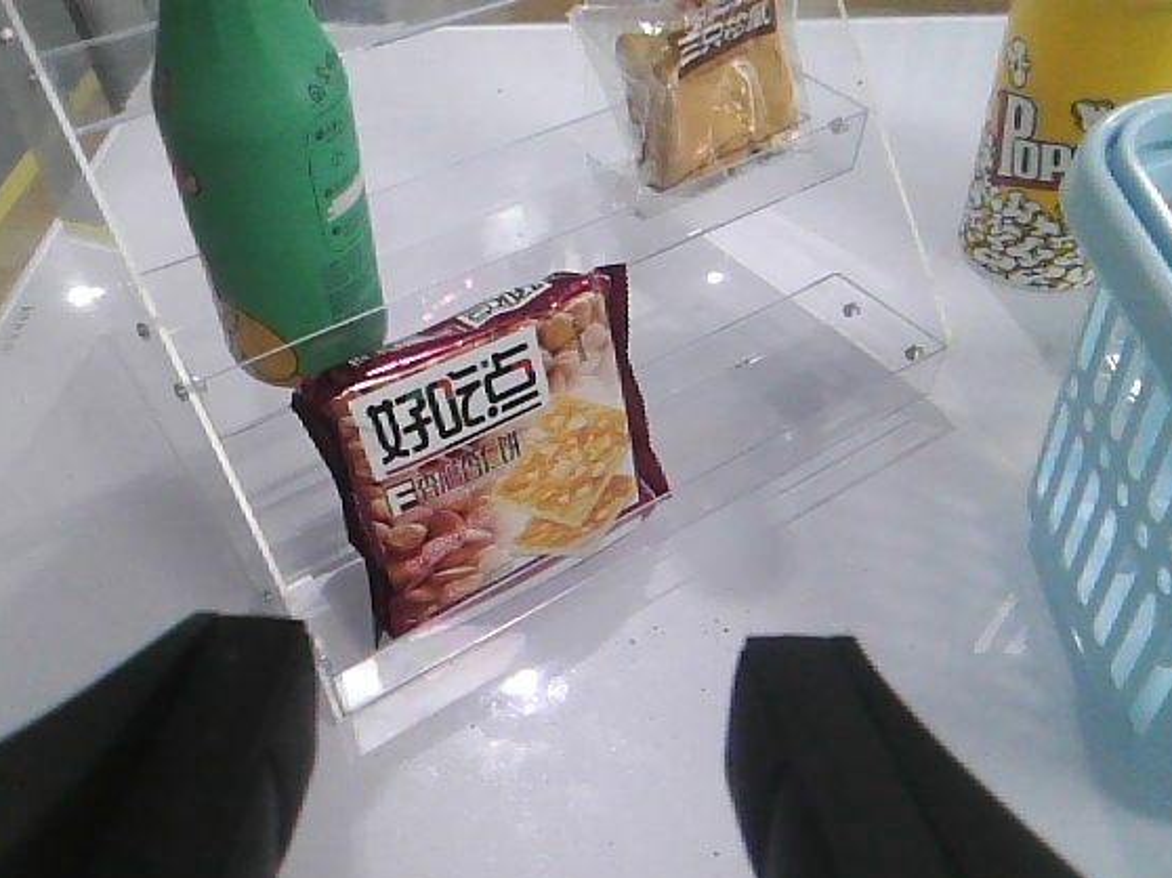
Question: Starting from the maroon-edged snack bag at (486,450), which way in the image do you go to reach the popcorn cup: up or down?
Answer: Up

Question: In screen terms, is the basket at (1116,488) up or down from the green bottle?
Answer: Down

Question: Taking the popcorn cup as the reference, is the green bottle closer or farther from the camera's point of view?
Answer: Closer

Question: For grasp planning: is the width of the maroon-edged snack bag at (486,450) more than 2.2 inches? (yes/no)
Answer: Yes

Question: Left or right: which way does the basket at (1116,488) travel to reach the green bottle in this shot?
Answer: Left

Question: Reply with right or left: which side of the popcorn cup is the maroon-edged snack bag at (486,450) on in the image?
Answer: Left

